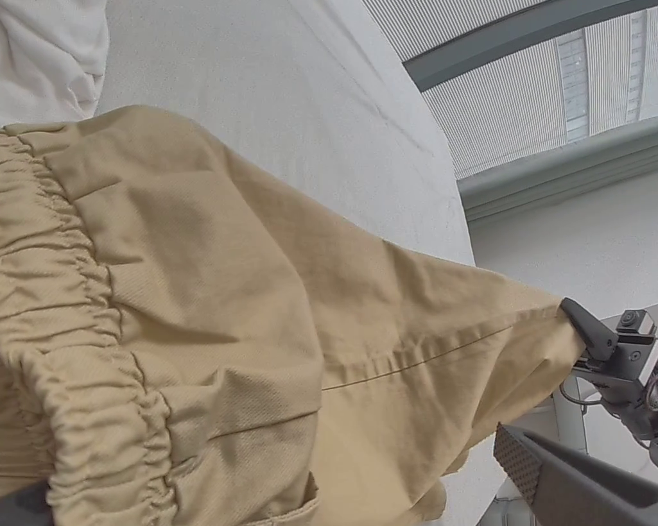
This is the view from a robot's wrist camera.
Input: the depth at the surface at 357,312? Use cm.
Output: 22.3 cm
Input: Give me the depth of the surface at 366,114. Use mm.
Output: 530 mm
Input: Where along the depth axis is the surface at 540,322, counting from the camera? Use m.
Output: 0.248 m
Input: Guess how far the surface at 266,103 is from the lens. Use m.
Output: 0.295 m
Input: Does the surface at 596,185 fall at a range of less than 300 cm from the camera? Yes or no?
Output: yes
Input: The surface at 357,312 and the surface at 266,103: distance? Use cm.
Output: 21.3 cm
